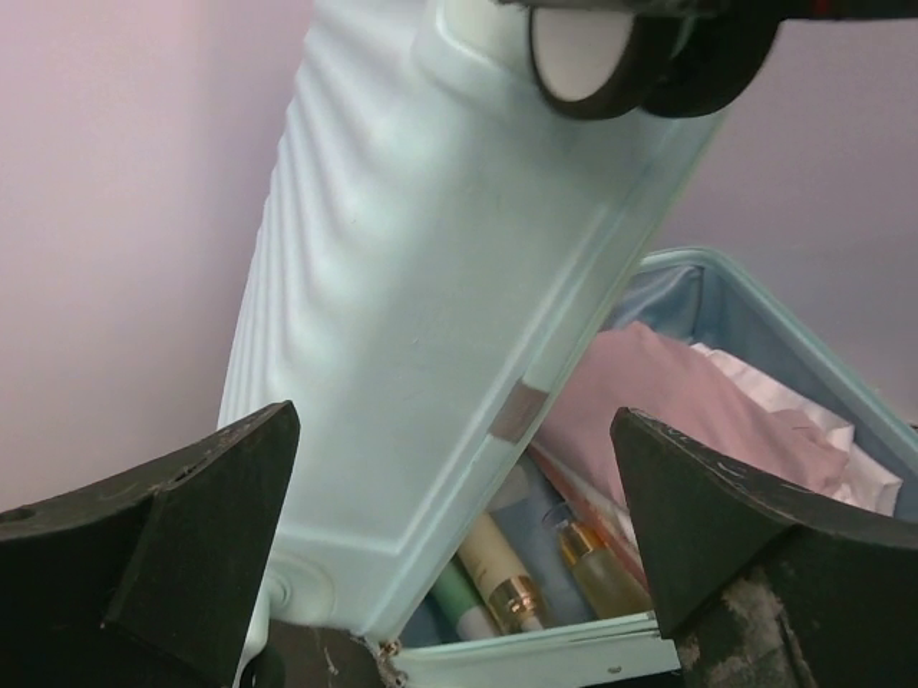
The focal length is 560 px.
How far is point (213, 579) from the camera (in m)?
0.100
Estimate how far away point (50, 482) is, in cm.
55.9
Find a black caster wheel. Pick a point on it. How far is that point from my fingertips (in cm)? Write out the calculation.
Where the fingertips would meet: at (453, 421), depth ≈ 14.9 cm
Black caster wheel: at (597, 63), depth ≈ 14.7 cm
Forward = object depth − fingertip depth = 14.7 − 14.9 = -0.2 cm
Right of the fingertips ≈ 3.8 cm
Down from the fingertips ≈ -9.5 cm
Distance = √(forward² + right² + down²) = √((-0.2)² + 3.8² + (-9.5)²) = 10.2 cm
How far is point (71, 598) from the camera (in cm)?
6.2
